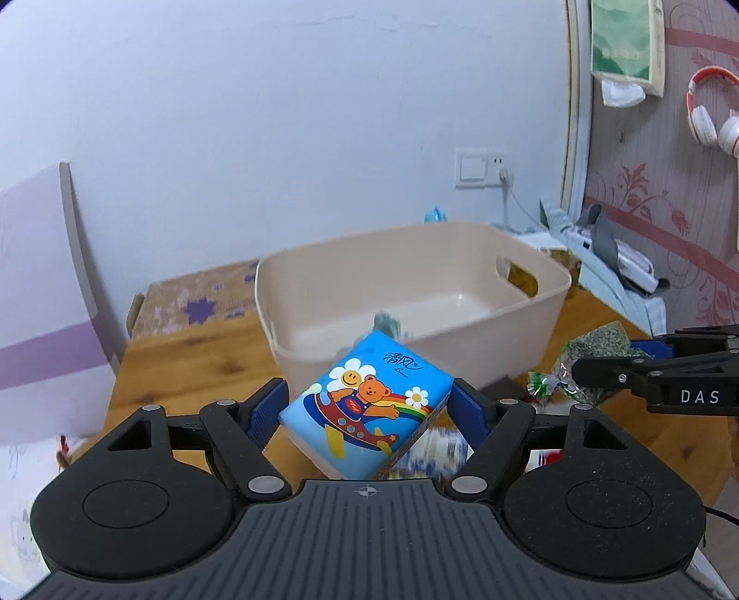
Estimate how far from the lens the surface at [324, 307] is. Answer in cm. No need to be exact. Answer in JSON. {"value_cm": 43}
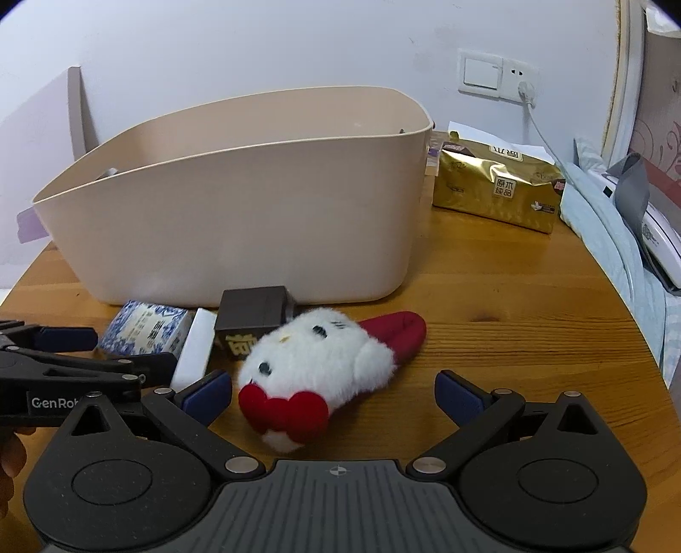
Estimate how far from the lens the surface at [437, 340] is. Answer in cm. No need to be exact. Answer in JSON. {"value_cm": 20}
